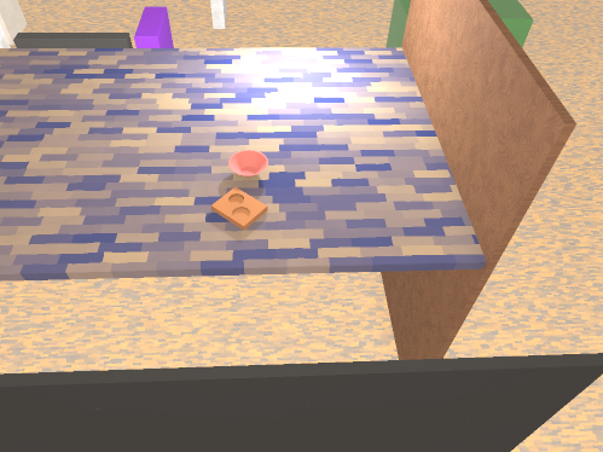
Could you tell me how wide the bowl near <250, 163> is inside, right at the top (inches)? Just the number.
4
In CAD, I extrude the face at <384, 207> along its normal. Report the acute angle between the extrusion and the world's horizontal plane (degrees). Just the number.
90
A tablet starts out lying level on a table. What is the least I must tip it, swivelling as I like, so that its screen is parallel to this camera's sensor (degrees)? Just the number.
42
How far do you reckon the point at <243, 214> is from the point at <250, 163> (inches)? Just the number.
7
